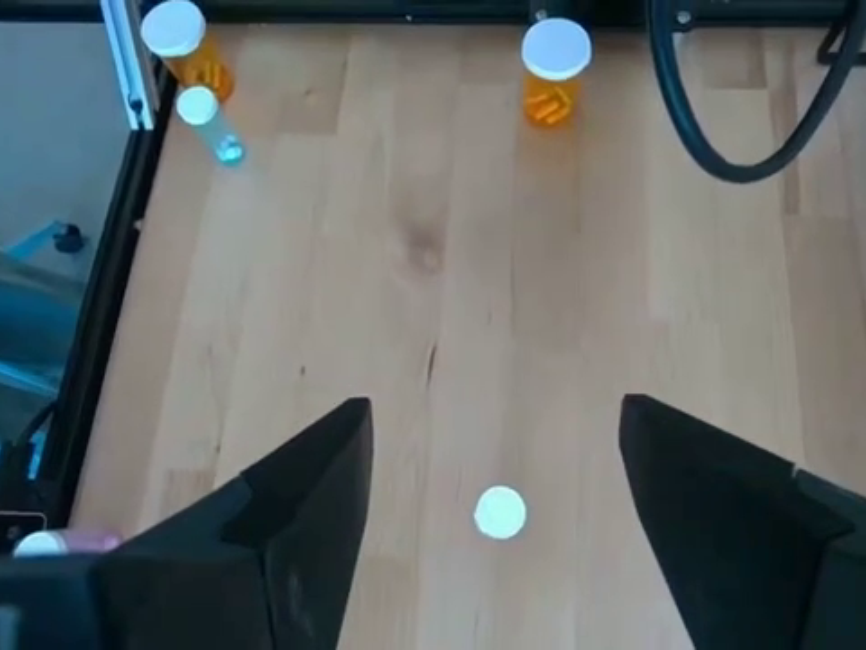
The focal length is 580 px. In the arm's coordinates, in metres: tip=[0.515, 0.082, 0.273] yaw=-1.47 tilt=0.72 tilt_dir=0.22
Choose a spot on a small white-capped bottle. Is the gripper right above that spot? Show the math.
Small white-capped bottle: at (502, 515)
Spot straight below the gripper: (511, 496)
Error right in the picture: about -0.005 m
Error up in the picture: about -0.010 m
Picture right, in the arm's axes = (cos(yaw), sin(yaw)) = (cos(-1.47), sin(-1.47)) = (0.101, -0.995)
Picture up, in the arm's axes = (-sin(yaw), cos(yaw)) = (0.995, 0.101)
Move = error right * picture right + error up * picture up = -0.005 * (0.101, -0.995) + (-0.010) * (0.995, 0.101) = (-0.010, 0.004) m
Goal = tip + move = (0.515, 0.082) + (-0.010, 0.004) = (0.505, 0.086) m
Distance to move = sqrt((-0.010)^2 + 0.004^2) = 0.011 m
Lined up (within 0.02 m)? 0.011 < 0.02, so yes
